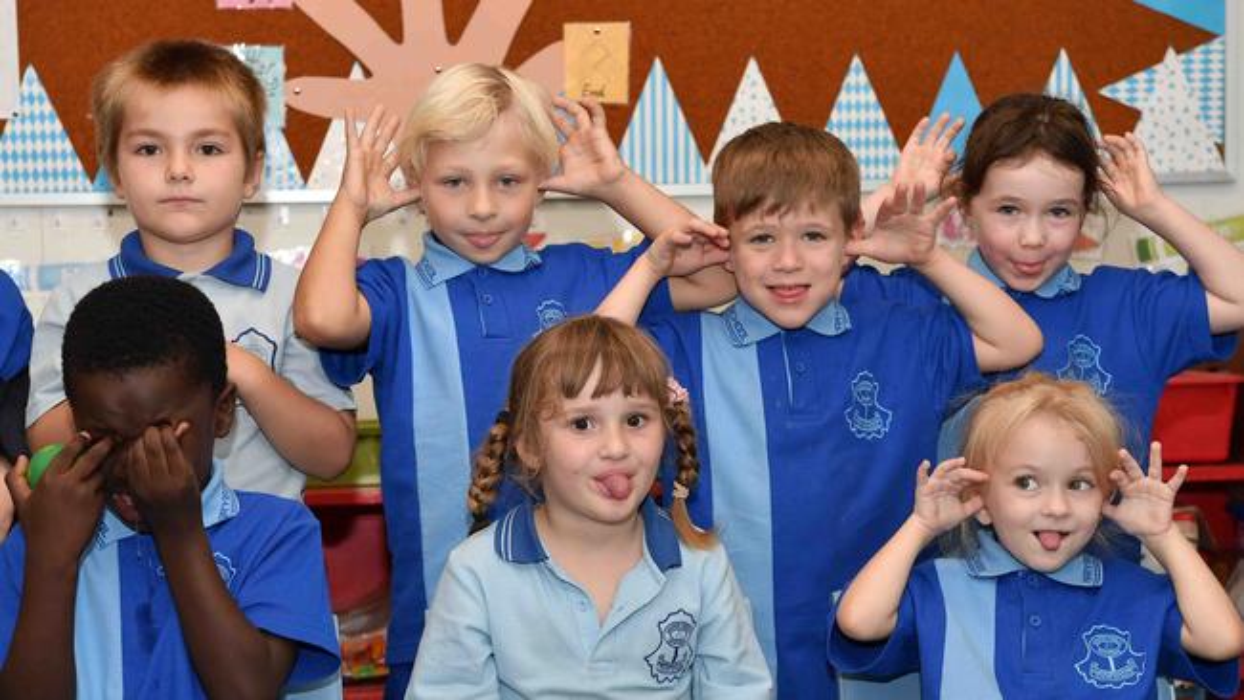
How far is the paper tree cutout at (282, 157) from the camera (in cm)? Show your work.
Endpoints: (278, 128), (278, 190)
Real span ≈ 15.4 cm
Apparent span = 190 − 128 = 62 px
Focal length ≈ 1580 px
Distance from the camera = focal length × real span / apparent span = 1580 × 15.4 / 62 = 392.5 cm
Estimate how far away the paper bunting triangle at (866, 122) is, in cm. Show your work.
Endpoints: (856, 55), (868, 190)
Real span ≈ 34.2 cm
Apparent span = √((868 − 856)² + (190 − 55)²) = 136 px
Distance from the camera = focal length × real span / apparent span = 1580 × 34.2 / 136 = 397.3 cm
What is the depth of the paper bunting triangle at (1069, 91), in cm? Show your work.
Endpoints: (1059, 50), (1097, 139)
Real span ≈ 24.6 cm
Apparent span = √((1097 − 1059)² + (139 − 50)²) = 97 px
Distance from the camera = focal length × real span / apparent span = 1580 × 24.6 / 97 = 400.7 cm
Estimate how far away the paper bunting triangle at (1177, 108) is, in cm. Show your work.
Endpoints: (1167, 50), (1225, 182)
Real span ≈ 37.4 cm
Apparent span = √((1225 − 1167)² + (182 − 50)²) = 144 px
Distance from the camera = focal length × real span / apparent span = 1580 × 37.4 / 144 = 410.4 cm
